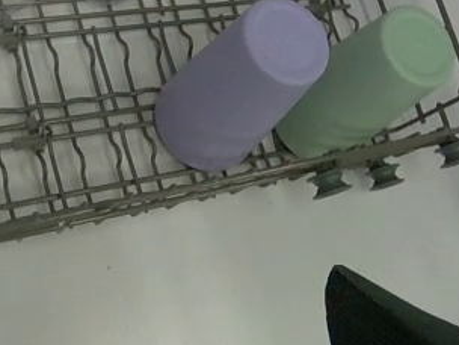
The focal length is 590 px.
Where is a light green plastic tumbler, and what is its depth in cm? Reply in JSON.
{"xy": [393, 61], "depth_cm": 38.3}
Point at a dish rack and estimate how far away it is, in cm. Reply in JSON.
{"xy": [20, 102], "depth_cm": 44.3}
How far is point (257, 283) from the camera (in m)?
0.473
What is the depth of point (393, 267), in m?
0.517
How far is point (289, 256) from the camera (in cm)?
48.7
